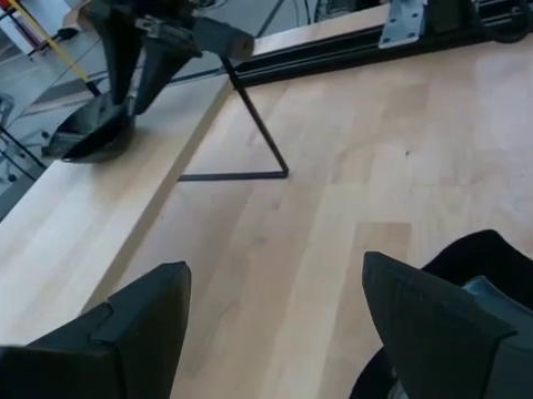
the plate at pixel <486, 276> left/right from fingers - 16.9 cm to the right
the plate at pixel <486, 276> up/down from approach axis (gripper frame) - 8.3 cm down
